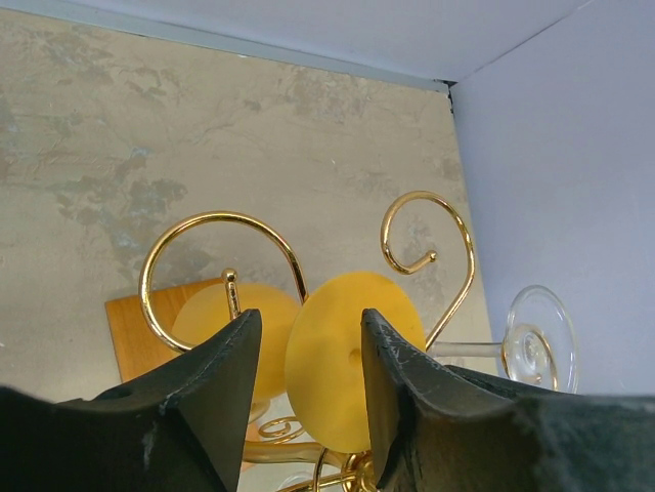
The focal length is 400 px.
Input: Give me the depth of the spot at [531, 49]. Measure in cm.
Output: About 66.2cm.
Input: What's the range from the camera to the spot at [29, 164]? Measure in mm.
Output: That's 383mm.
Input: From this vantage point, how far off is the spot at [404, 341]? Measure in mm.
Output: Estimated at 108mm.
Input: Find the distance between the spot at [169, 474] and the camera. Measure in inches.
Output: Close to 2.4in.
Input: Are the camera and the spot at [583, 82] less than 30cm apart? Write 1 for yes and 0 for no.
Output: 0
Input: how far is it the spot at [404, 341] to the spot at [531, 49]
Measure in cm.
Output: 73.2cm
